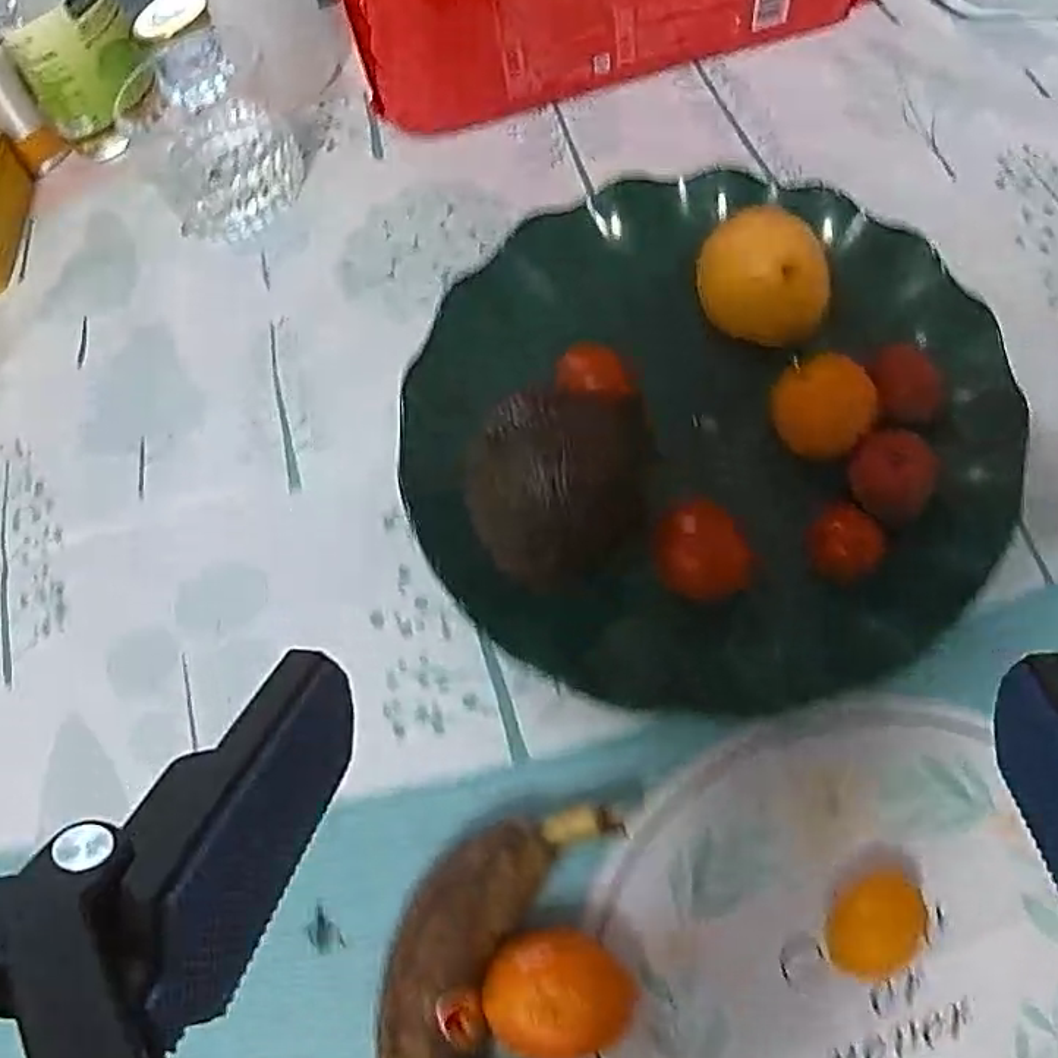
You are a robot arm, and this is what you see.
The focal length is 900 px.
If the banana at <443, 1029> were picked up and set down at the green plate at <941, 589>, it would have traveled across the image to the right.
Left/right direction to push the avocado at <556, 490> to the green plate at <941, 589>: right.
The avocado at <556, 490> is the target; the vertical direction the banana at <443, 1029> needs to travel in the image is up.
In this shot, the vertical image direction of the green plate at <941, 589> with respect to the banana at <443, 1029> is up.
